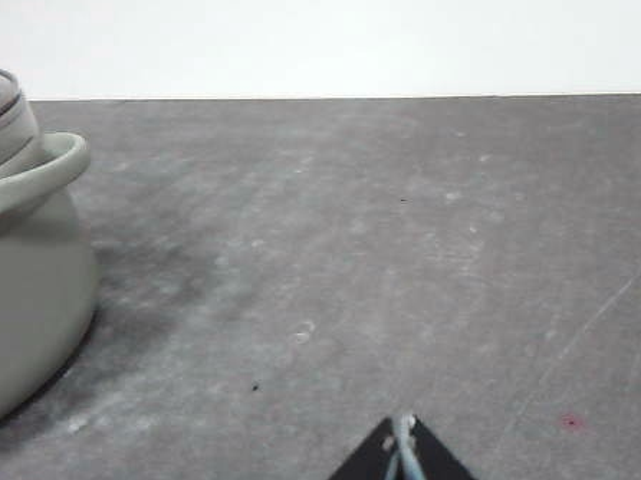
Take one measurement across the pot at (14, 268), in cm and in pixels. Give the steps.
Physical size ≈ 17.3 cm
Edges: (14, 76), (14, 411)
Apparent size = 411 - 76 = 335 px
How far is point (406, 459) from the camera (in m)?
0.109
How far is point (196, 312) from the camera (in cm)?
39.7
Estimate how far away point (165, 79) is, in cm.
80.9
